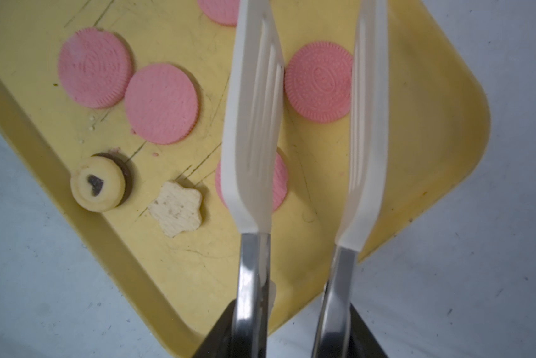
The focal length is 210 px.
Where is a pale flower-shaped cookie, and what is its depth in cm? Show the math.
Location: (175, 208)
Edges: (163, 232), (192, 188)
Apparent size = sqrt((192 - 163)^2 + (232 - 188)^2) = 53 px
Real size ≈ 3.0 cm
Distance from the camera = focal length * real size / apparent size = 210 * 3.0 / 53 = 11.9 cm
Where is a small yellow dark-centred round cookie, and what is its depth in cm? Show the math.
Location: (97, 179)
Edges: (72, 194), (123, 173)
Apparent size = sqrt((123 - 72)^2 + (194 - 173)^2) = 55 px
Real size ≈ 3.1 cm
Distance from the camera = focal length * real size / apparent size = 210 * 3.1 / 55 = 11.8 cm
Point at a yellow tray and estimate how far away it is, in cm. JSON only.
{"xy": [175, 277], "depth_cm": 13.2}
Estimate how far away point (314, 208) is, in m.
0.127
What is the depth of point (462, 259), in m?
0.129
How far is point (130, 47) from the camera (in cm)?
12.6
